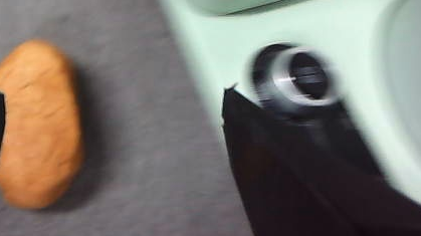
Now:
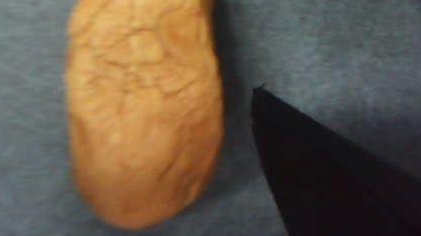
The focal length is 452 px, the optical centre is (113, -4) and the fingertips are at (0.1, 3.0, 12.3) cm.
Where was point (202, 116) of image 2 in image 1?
[65, 125]
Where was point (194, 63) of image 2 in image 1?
[59, 98]
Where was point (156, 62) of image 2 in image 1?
[38, 100]
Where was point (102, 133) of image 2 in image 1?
[11, 140]
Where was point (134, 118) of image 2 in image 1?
[28, 130]
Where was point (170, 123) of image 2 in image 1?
[48, 130]
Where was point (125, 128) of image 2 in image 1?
[24, 136]
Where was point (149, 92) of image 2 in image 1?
[36, 116]
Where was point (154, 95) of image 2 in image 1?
[39, 117]
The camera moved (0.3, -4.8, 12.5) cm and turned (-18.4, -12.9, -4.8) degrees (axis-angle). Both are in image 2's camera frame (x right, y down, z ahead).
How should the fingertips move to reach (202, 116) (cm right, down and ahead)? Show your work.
Same point in image 1: (65, 125)
Lens distortion: small
Without the rotation = (65, 125) rotated by (18.4, 12.9, 4.8) degrees = (164, -24)
Disparity in y = -24 − 116 = -140 px
Pixels from centre = -24 − (-4) = -20 px
Depth = (focal length × move down − pixels from centre × move ahead) ÷ disparity = (452 × (-4.8) − (-20) × 12.5) ÷ (-140) = (-2169.6 − (-250)) ÷ (-140) = -1919.6 ÷ (-140) = 13.7 cm
Right of the camera = (x − centre x) × depth ÷ focal length = (202 − 113) × 13.7 ÷ 452 = 2.7 cm
Down from the camera = (y − centre y) × depth ÷ focal length = (116 − (-4)) × 13.7 ÷ 452 = 3.6 cm
From the fingertips = (right, down, depth) − fingertips = (2.7, 3.6, 13.7) − (0.1, 3.0, 12.3) = (2.6, 0.6, 1.4) cm
Would the fingertips close on that exact spot? maybe
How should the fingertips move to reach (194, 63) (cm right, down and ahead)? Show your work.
Same point in image 1: (59, 98)
Lens distortion: small
Without the rotation = (59, 98) rotated by (18.4, 12.9, 4.8) degrees = (160, -50)
Disparity in y = -50 − 63 = -113 px
Pixels from centre = -50 − (-4) = -46 px
Depth = (focal length × move down − pixels from centre × move ahead) ÷ disparity = (452 × (-4.8) − (-46) × 12.5) ÷ (-113) = (-2169.6 − (-575)) ÷ (-113) = -1594.6 ÷ (-113) = 14.1 cm
Right of the camera = (x − centre x) × depth ÷ focal length = (194 − 113) × 14.1 ÷ 452 = 2.5 cm
Down from the camera = (y − centre y) × depth ÷ focal length = (63 − (-4)) × 14.1 ÷ 452 = 2.1 cm
From the fingertips = (right, down, depth) − fingertips = (2.5, 2.1, 14.1) − (0.1, 3.0, 12.3) = (2.4, -0.9, 1.8) cm
Would the fingertips close on that exact spot? no
